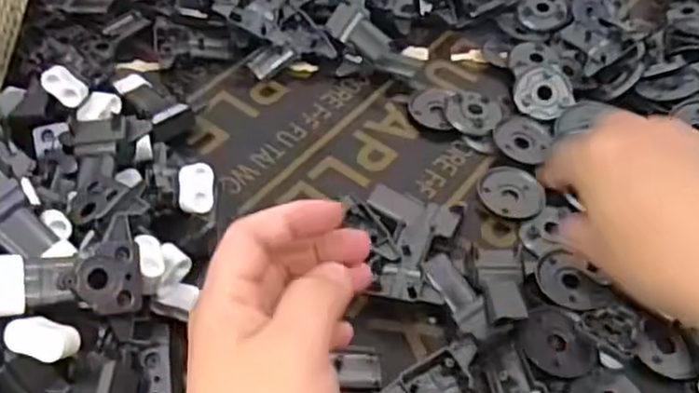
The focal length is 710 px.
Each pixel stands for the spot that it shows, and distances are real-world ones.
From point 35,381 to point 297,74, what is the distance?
297mm

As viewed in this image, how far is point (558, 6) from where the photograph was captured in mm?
582

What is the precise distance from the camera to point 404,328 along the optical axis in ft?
1.327

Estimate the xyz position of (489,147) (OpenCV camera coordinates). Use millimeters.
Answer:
(97, -34, 494)

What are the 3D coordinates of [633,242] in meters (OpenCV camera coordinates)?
(0.116, 0.019, 0.292)

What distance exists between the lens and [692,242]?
27.5 cm

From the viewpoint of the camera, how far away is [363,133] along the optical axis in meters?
0.500

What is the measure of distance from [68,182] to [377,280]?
187mm

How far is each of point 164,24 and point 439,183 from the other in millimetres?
239

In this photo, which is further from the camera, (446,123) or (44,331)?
(446,123)

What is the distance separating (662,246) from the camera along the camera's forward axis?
0.283 metres

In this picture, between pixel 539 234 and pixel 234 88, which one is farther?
pixel 234 88

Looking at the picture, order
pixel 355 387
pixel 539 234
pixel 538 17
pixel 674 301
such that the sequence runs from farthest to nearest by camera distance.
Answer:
pixel 538 17 → pixel 539 234 → pixel 355 387 → pixel 674 301

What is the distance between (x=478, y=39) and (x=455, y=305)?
25.6cm

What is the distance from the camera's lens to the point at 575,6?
0.582 meters

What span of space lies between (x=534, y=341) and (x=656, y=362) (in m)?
0.067

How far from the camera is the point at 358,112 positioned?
51.5cm

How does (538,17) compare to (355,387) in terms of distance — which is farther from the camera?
(538,17)

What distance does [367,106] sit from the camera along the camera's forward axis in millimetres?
521

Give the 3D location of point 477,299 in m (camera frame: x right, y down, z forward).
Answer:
(0.072, 0.058, 0.403)

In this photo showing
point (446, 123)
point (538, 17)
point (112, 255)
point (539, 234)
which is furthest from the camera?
point (538, 17)

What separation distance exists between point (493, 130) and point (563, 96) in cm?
6.4

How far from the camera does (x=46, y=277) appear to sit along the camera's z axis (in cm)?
32.0
